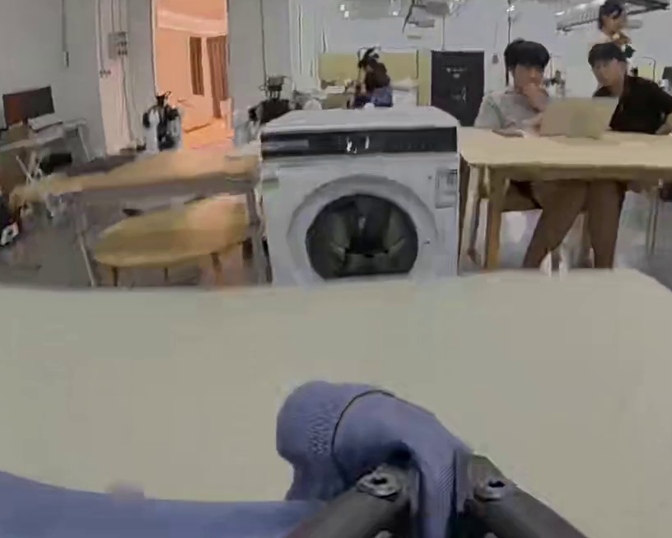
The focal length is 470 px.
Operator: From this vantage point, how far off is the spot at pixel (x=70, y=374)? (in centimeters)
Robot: 71.6 cm
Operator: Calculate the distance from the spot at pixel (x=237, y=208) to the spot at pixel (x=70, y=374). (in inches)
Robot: 57.1 in
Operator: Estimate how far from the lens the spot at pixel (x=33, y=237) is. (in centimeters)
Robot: 349.4 cm
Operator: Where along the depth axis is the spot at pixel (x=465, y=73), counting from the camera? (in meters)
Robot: 6.992 m
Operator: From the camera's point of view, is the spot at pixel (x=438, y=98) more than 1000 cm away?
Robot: no
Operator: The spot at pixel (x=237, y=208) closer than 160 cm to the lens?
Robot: no
